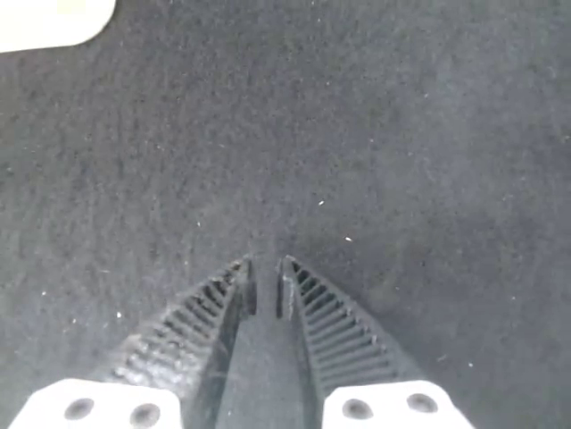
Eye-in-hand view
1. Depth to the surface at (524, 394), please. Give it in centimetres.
12.0 cm
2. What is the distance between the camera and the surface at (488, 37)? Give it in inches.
5.6 in
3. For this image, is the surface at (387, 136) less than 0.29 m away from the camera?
yep
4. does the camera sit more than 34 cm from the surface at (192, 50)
nope
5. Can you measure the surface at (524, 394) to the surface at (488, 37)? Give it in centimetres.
11.7 cm
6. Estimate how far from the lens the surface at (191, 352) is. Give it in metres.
0.089 m
